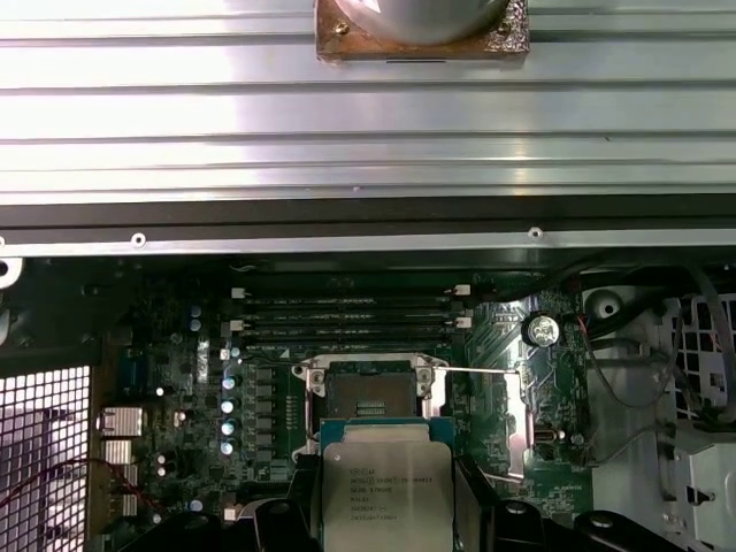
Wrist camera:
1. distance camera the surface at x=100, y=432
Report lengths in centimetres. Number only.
26.8
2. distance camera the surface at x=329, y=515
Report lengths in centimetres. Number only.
14.2
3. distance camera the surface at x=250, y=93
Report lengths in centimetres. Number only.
33.9
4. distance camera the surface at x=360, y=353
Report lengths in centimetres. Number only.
29.9
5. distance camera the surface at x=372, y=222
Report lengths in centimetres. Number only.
15.6
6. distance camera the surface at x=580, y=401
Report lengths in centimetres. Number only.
29.7
